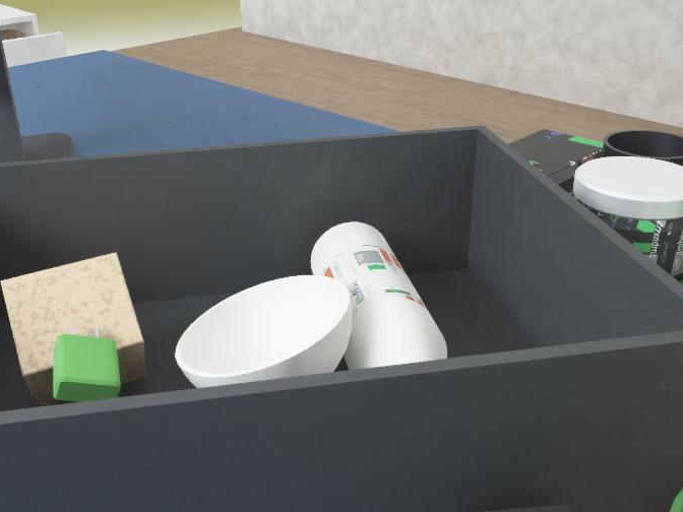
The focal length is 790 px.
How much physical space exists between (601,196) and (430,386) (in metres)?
0.223

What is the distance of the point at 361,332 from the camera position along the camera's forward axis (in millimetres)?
463

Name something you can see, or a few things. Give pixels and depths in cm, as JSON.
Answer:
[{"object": "charger", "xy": [84, 368], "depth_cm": 40.0}, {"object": "box", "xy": [64, 305], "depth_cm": 45.0}, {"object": "bowl", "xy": [269, 333], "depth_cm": 51.4}]

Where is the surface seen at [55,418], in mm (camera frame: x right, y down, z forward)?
(-106, 60, 286)

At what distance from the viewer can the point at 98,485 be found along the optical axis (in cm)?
30.3

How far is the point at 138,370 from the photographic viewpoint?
1.594 feet

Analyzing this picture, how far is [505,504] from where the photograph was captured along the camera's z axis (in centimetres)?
35.2

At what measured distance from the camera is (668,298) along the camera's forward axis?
373mm

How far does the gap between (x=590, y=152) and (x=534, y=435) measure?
15.34 inches

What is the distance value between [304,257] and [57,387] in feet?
0.836

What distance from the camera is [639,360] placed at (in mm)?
330

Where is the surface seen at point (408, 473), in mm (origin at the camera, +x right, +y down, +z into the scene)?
(28, 92, 333)

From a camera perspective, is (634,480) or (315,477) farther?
(634,480)

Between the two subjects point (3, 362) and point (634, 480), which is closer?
point (634, 480)

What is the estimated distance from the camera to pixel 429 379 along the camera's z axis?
1.027 ft

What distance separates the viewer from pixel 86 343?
1.369 feet

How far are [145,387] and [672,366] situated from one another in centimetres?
31.2
